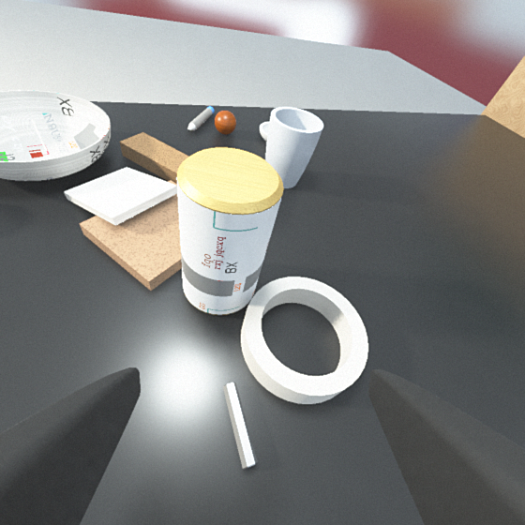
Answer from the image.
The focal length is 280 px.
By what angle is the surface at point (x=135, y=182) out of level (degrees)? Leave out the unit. 14
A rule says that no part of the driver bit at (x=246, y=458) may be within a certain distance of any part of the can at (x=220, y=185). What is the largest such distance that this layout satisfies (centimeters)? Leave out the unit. 5.7
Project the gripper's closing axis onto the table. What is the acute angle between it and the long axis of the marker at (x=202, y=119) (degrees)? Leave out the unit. 74
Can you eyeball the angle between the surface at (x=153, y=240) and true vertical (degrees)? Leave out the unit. 90
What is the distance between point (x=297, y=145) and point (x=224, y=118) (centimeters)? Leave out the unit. 15.9
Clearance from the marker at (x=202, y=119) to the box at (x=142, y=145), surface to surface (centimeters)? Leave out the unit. 6.9
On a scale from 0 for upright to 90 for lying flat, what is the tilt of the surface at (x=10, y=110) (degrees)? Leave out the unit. 31
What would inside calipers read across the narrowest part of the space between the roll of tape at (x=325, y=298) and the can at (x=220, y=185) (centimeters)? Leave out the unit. 0.4
